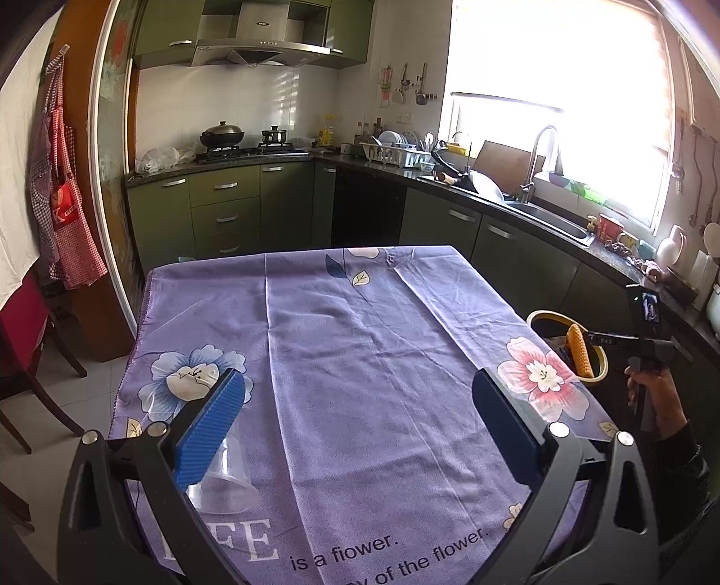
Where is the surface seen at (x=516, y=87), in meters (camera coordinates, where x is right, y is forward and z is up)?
(0.906, 1.042, 1.178)

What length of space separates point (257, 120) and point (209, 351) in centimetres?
213.8

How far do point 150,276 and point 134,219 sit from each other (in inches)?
51.48

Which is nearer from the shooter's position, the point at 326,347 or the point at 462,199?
the point at 326,347

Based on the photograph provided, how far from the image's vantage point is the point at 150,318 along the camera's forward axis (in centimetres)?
33.5

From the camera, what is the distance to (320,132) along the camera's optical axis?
2119mm

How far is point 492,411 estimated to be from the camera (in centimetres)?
8.7

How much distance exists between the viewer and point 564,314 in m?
0.74

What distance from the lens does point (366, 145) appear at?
1618 millimetres

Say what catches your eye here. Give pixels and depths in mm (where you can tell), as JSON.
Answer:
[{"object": "purple tablecloth", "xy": [360, 341], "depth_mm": 356}, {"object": "bin", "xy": [540, 316], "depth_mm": 537}, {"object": "red chair", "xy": [26, 341]}, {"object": "clear plastic cup", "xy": [225, 476]}]

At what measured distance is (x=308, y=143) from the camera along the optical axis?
6.406ft

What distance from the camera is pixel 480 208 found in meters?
0.91

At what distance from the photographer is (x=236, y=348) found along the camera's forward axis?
31.8cm

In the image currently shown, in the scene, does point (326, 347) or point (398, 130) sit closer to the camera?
point (326, 347)

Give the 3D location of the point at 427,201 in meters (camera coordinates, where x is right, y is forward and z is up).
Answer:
(0.298, 1.106, 0.397)

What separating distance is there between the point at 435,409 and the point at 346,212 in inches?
58.29

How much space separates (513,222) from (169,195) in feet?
5.69

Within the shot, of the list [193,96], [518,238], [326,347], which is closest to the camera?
[326,347]
